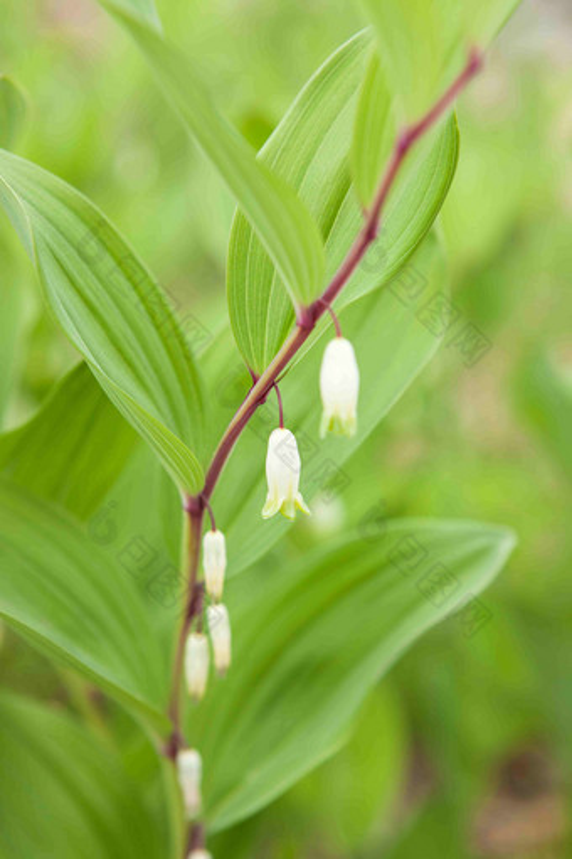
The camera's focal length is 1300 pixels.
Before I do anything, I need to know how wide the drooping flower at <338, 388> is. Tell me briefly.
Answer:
About 0.3 inches.
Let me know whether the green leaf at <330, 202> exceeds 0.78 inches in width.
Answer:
yep
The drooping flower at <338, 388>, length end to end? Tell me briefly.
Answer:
0.8 inches.
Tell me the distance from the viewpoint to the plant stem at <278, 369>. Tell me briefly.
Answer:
Maybe 10.3 inches.
